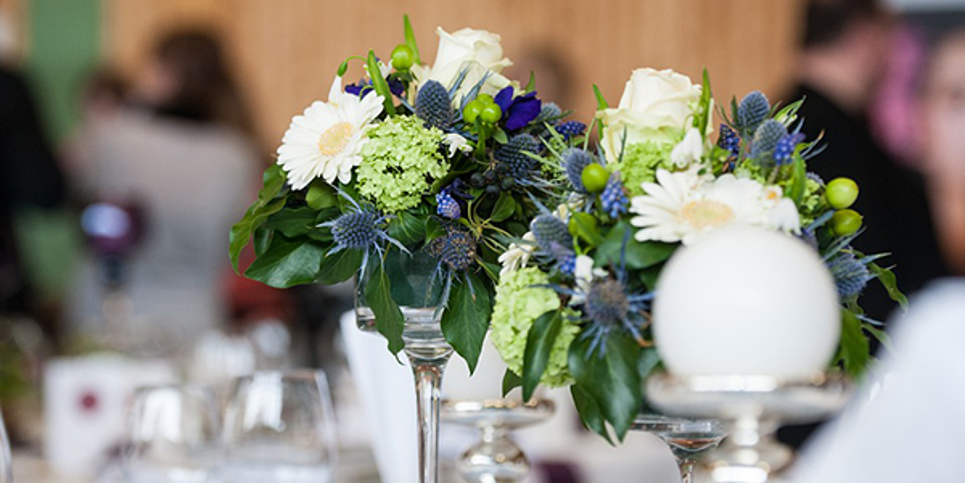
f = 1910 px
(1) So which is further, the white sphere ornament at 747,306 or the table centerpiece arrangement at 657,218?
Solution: The table centerpiece arrangement.
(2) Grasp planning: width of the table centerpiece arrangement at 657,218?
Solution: 8.9 in.
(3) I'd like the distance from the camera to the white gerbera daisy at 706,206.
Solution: 42.9 in.
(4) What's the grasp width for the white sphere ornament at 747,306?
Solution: 3.6 in.
